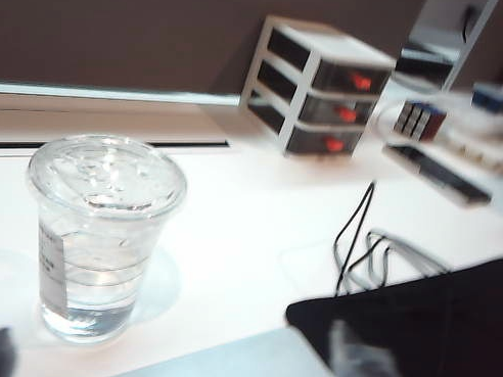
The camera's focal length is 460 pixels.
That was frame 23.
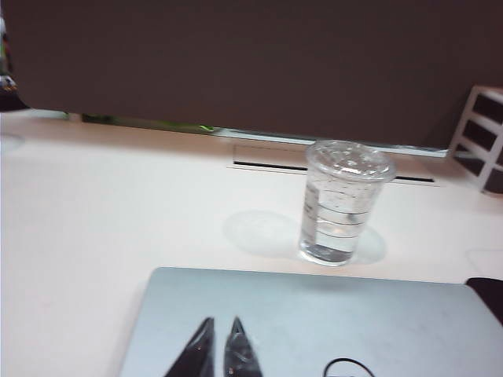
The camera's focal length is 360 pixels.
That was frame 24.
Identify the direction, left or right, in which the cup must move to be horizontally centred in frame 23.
right
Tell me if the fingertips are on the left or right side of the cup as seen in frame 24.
left
